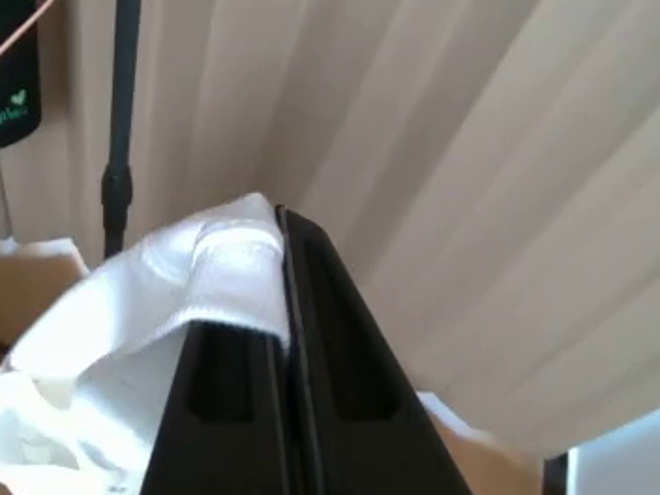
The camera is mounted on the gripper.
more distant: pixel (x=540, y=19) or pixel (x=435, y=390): pixel (x=435, y=390)
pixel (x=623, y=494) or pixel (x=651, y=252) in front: pixel (x=651, y=252)
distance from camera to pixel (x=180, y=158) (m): 1.16
